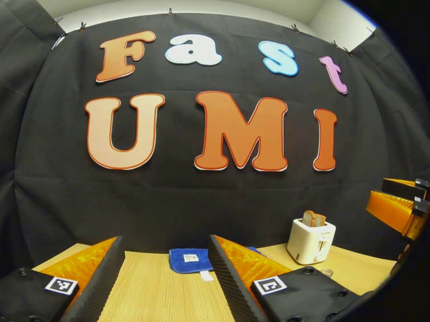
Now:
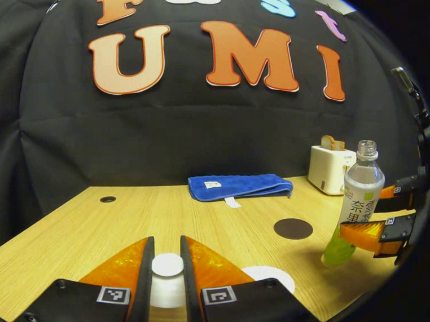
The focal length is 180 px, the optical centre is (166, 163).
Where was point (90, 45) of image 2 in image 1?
[87, 106]
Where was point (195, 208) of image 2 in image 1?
[171, 279]
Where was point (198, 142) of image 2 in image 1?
[180, 219]
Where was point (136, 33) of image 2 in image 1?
[132, 101]
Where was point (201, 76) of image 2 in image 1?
[190, 158]
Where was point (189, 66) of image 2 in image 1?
[180, 144]
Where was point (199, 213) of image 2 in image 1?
[173, 284]
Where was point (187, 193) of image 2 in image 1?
[167, 263]
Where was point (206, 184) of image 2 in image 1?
[185, 257]
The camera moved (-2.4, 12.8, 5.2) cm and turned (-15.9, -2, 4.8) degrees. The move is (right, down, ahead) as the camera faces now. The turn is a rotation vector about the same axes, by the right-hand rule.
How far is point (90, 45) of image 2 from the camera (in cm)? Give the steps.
Same point in image 1: (87, 106)
Lens distortion: too large to triangulate
Depth ≈ 52.4 cm
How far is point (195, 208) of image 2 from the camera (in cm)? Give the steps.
Same point in image 1: (171, 279)
Lens distortion: too large to triangulate
Depth ≈ 49.8 cm
